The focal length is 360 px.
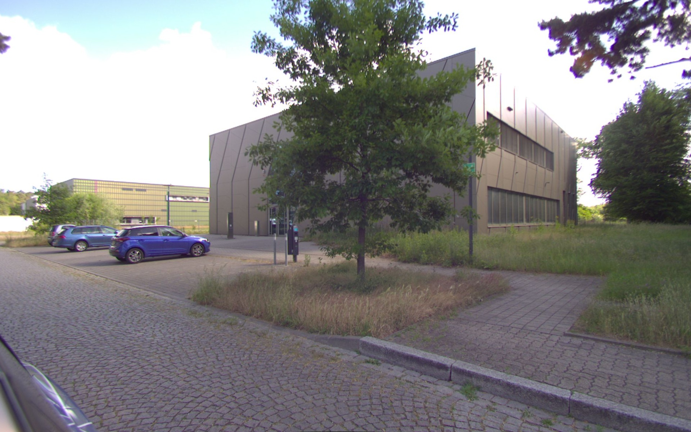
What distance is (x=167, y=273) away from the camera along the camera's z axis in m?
11.8

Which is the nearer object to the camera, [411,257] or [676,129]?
[411,257]

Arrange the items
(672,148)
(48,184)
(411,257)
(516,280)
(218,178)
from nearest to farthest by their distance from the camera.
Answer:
1. (516,280)
2. (411,257)
3. (48,184)
4. (218,178)
5. (672,148)

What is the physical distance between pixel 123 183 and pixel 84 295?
82.9 m

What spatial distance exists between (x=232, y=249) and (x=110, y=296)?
12.1 m

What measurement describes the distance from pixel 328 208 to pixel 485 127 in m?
3.44

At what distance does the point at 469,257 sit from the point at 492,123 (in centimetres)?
542

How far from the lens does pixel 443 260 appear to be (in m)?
11.8

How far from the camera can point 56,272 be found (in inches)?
479

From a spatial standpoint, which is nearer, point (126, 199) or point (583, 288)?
point (583, 288)

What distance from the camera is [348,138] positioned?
6.54 metres

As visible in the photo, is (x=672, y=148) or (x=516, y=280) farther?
(x=672, y=148)

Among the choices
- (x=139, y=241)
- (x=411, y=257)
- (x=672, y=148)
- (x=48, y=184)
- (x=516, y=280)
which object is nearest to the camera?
(x=516, y=280)

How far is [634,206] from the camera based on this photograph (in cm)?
4092

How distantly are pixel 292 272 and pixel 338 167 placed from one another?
3.47 m

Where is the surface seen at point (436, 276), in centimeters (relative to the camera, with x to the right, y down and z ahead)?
(232, 144, 863)

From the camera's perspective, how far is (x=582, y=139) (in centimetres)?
7561

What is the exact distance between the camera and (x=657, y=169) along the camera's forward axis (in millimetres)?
41076

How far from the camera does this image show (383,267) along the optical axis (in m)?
11.6

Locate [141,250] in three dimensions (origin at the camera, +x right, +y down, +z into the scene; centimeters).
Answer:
(-811, 139, 1467)

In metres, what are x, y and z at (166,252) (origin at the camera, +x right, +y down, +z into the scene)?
(-7.42, 1.58, 15.34)

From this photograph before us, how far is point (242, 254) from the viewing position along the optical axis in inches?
684

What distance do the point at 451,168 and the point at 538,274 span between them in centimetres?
509
